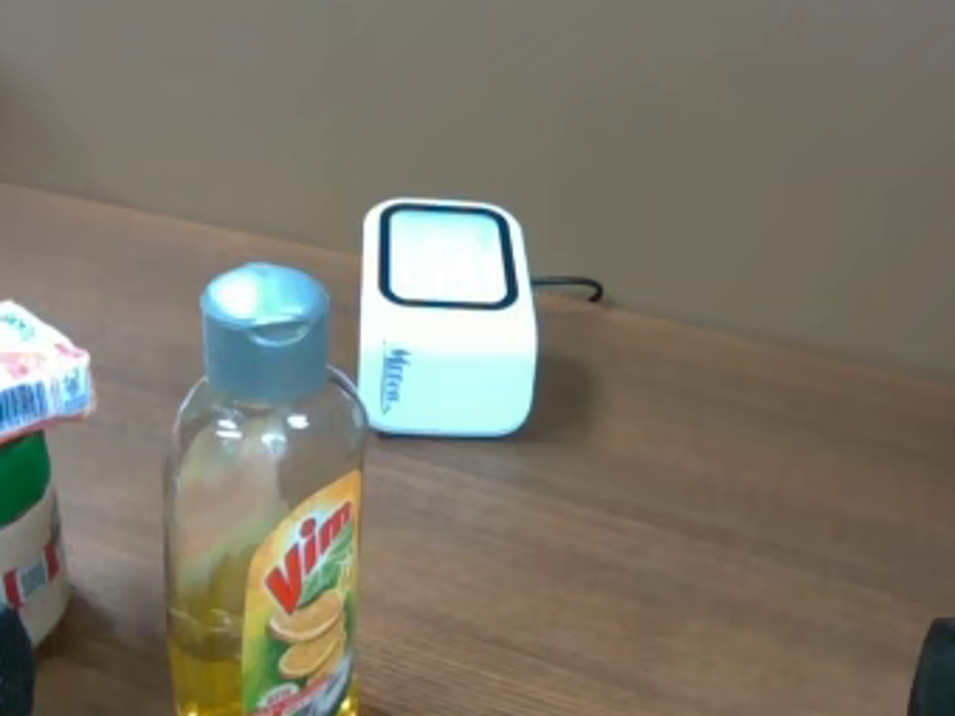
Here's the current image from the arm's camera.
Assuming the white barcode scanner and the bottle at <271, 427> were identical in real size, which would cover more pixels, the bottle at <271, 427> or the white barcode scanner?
The bottle.
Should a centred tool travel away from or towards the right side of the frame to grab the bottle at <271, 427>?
Away from.
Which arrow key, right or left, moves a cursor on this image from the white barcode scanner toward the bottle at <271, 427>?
Left.
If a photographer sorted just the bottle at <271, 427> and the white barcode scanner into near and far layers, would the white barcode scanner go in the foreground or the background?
The background.
